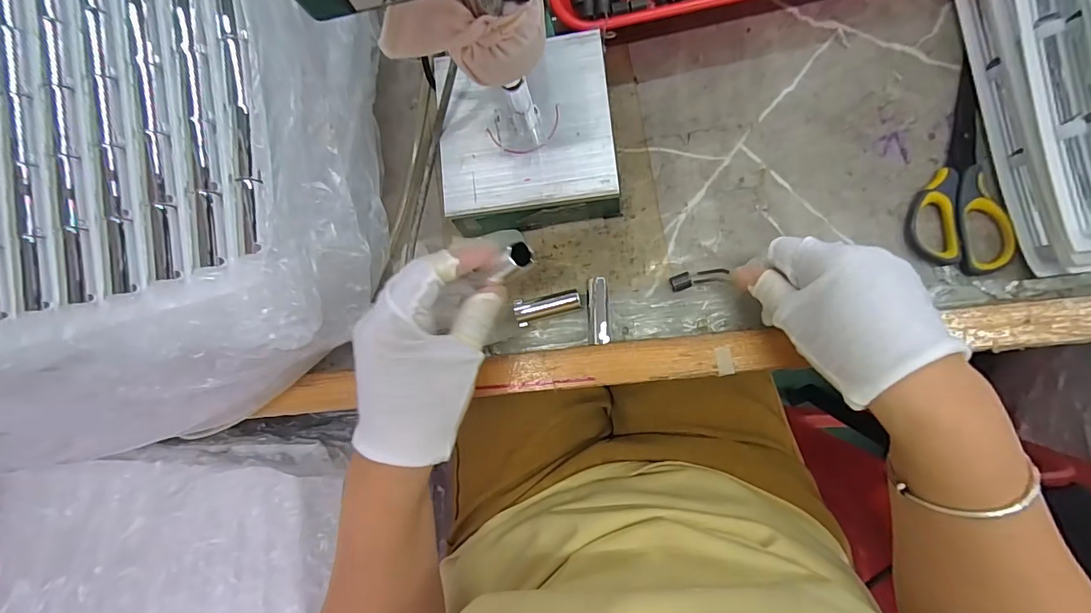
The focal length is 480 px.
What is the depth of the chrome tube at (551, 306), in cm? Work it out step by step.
Edge pixels: (514, 316), (581, 299)
Physical size ≈ 5.2 cm
Apparent size = √((581 - 514)² + (316 - 299)²) = 69 px
Distance from the camera = focal length × physical size / apparent size = 480 × 5.2 / 69 = 36.2 cm
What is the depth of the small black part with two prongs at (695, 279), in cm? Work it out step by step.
Edge pixels: (669, 284), (730, 271)
Physical size ≈ 4.5 cm
Apparent size = √((730 - 669)² + (284 - 271)²) = 62 px
Distance from the camera = focal length × physical size / apparent size = 480 × 4.5 / 62 = 34.8 cm
